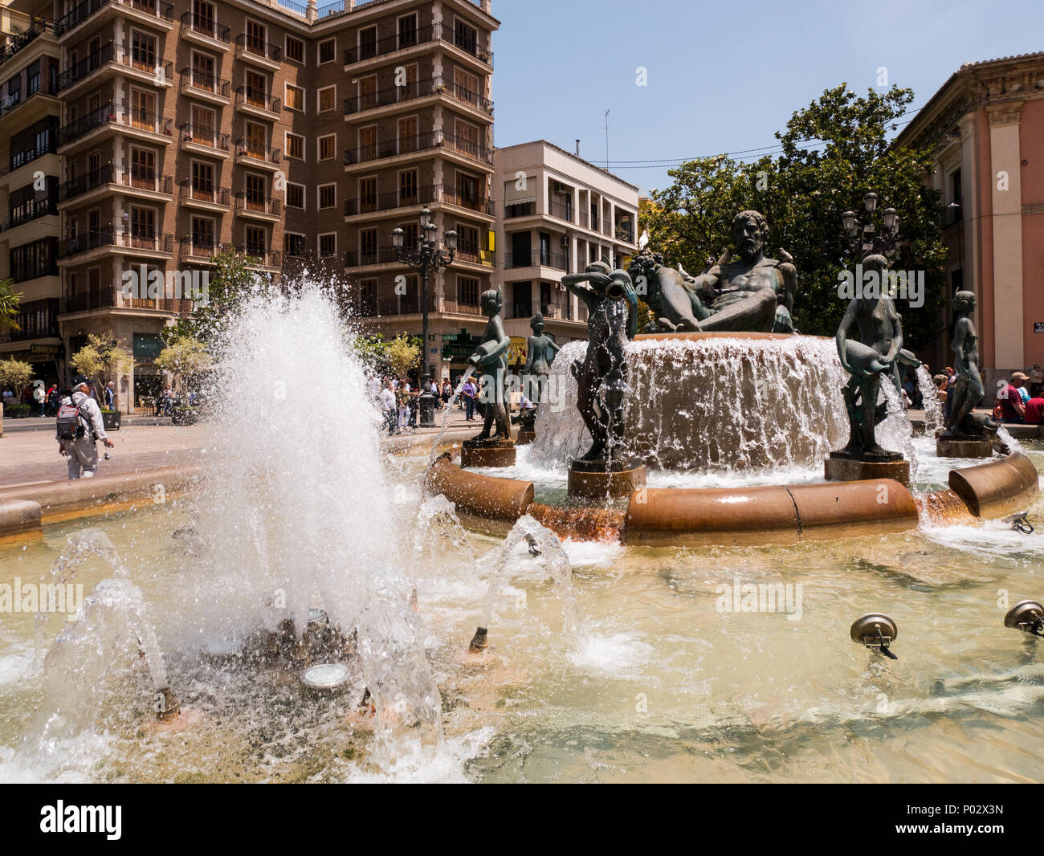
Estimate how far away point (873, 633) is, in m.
3.148
